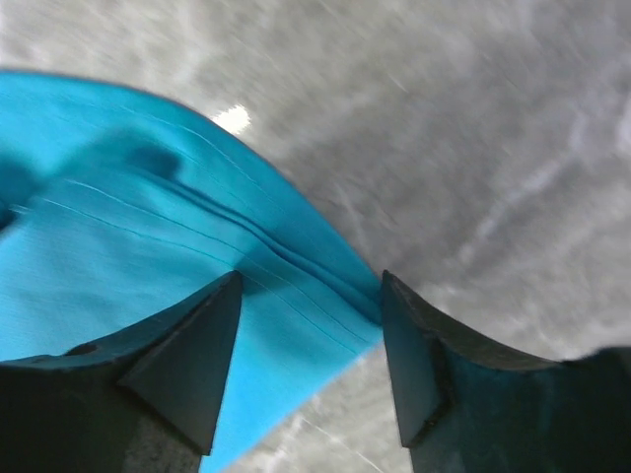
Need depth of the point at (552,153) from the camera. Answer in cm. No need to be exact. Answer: 13
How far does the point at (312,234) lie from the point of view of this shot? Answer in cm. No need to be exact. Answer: 14
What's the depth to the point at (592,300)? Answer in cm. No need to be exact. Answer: 15
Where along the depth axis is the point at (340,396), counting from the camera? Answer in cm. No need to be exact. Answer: 18
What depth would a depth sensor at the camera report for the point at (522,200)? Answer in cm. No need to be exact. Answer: 14
